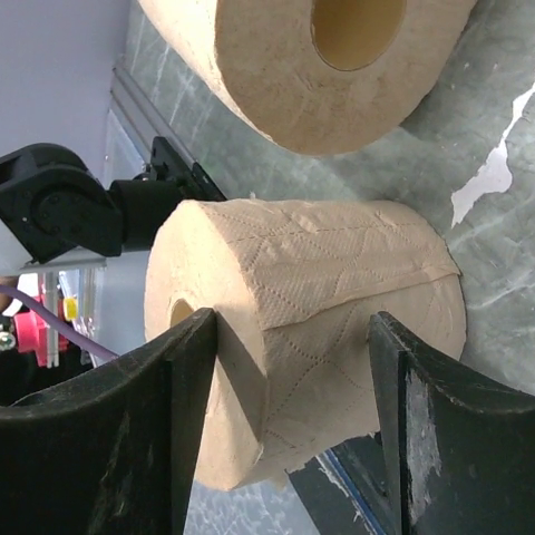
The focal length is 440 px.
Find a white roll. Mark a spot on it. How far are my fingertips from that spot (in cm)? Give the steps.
Where the fingertips would meet: pixel (302, 313), depth ≈ 14.9 cm
White roll: pixel (294, 275), depth ≈ 13.8 cm
Forward = object depth − fingertip depth = 13.8 − 14.9 = -1.1 cm
Right of the fingertips ≈ -0.2 cm
Down from the fingertips ≈ -1.3 cm
Straight-line distance = √(forward² + right² + down²) = √((-1.1)² + (-0.2)² + (-1.3)²) = 1.7 cm
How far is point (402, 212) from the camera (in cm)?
19.9
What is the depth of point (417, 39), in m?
0.173
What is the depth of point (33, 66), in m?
0.521
